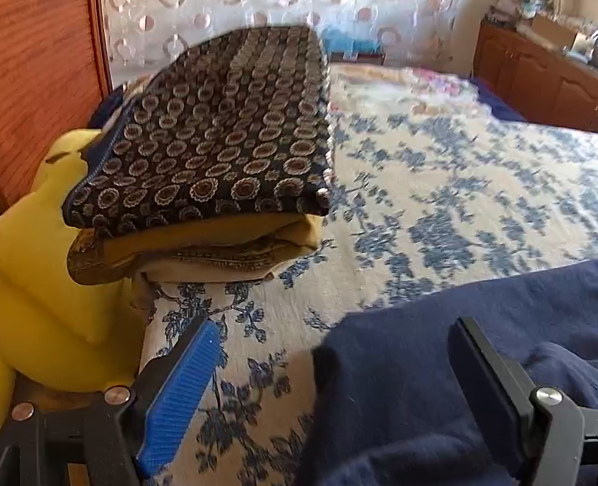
Work out how far pixel x=244, y=145 is from the camera's viewpoint. Roughly is fine.
Answer: 226 mm
What's the camera depth reading for pixel x=557, y=23? Roughly is fine.
Answer: 1264 mm
Quick check: how far is pixel x=245, y=47 from pixel x=588, y=108? Roughly is fine.
Answer: 1640 mm
What's the depth to pixel x=245, y=47? Roughly is fine.
Answer: 340 mm
Please tell me the depth of pixel x=266, y=291 as seen from the camera. Roughly is fine.
Answer: 230 mm
